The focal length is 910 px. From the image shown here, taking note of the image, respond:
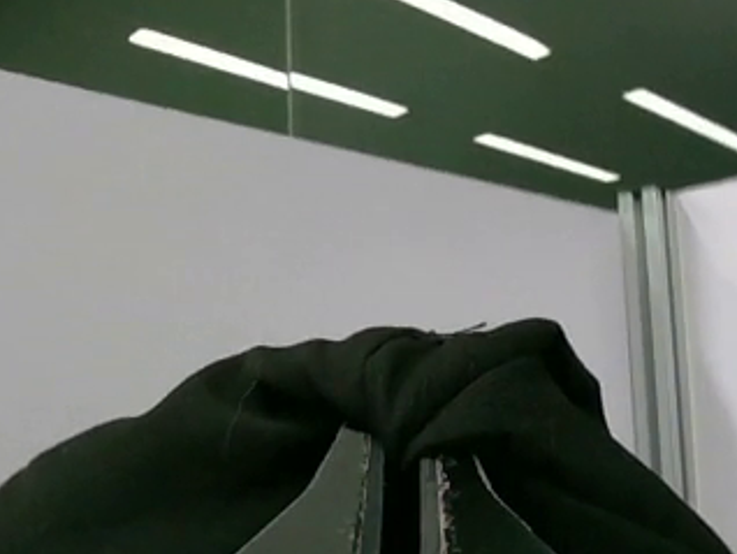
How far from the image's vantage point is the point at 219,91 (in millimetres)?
1384

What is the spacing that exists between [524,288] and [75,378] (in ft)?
0.982

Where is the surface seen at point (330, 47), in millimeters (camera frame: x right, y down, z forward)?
(-52, -317, 1277)

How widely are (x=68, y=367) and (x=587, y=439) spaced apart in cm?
26.9

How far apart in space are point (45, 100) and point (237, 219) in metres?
0.097

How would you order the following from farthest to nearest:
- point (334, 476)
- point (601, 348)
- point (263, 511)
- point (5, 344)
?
1. point (601, 348)
2. point (5, 344)
3. point (263, 511)
4. point (334, 476)

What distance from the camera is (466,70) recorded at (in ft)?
3.982

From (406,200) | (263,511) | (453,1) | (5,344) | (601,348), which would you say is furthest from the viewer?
(453,1)

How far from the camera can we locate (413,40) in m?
1.222

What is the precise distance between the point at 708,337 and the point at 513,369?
0.535 metres

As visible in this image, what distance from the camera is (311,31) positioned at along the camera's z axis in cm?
127.1

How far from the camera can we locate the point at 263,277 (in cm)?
42.6

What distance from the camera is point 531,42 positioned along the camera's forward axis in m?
1.137

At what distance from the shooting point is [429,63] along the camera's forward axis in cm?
123.1

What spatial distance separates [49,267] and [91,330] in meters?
0.029

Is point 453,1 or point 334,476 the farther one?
point 453,1

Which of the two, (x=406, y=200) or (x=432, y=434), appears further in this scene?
(x=406, y=200)

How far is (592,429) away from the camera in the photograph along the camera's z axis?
5.25 inches

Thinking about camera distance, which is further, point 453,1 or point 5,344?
point 453,1

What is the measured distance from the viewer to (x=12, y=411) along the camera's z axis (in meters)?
0.337

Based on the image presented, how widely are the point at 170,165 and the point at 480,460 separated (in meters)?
0.306

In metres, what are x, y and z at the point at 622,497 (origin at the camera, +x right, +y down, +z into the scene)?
(0.036, 0.032, 0.127)

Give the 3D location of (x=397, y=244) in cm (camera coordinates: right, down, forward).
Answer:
(1.6, -1.7, 49.1)
